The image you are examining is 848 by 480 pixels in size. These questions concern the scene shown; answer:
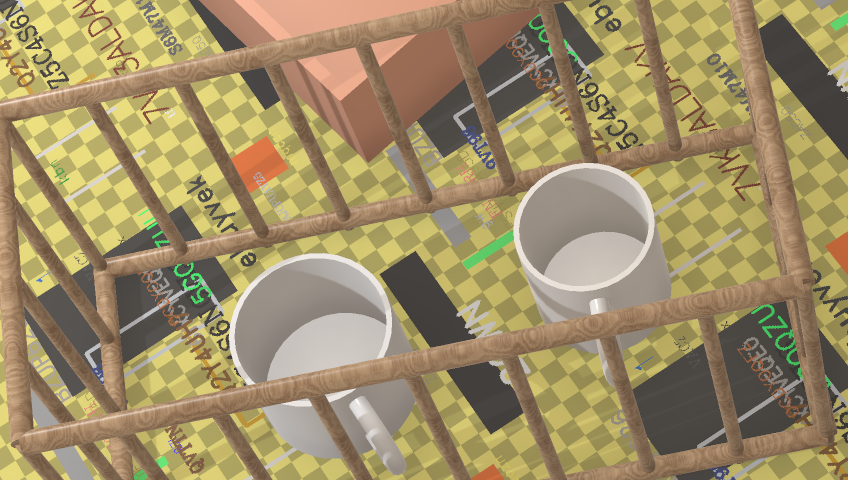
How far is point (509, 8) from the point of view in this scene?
1393 mm

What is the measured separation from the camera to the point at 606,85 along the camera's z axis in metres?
1.59

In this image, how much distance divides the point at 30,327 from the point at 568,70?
35.3 cm

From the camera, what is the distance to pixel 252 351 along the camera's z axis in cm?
151.9

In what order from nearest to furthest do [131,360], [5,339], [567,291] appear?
1. [5,339]
2. [567,291]
3. [131,360]

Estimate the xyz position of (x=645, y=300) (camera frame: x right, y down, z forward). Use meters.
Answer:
(0.117, 0.032, 1.488)

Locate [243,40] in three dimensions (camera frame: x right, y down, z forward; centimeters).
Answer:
(-10.5, -11.6, 164.2)

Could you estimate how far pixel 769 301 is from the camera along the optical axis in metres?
1.30

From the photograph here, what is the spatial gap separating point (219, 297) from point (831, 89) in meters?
0.36

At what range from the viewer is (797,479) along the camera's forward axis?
1.47m

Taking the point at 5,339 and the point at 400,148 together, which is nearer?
the point at 5,339

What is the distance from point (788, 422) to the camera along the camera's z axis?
1.49 meters

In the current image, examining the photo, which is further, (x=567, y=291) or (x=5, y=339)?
(x=567, y=291)

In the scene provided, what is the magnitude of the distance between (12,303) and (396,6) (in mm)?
364

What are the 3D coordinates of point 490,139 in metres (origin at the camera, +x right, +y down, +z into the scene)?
(0.036, -0.054, 1.512)

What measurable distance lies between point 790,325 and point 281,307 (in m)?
0.27

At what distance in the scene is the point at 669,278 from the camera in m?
1.53

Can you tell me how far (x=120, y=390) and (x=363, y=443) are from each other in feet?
0.47

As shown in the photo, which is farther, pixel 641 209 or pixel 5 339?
pixel 641 209

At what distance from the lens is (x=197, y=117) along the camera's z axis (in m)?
1.45

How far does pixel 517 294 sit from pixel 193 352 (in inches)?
7.21

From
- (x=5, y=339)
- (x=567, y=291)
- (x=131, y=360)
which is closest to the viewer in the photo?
(x=5, y=339)

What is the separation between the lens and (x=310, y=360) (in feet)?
5.08
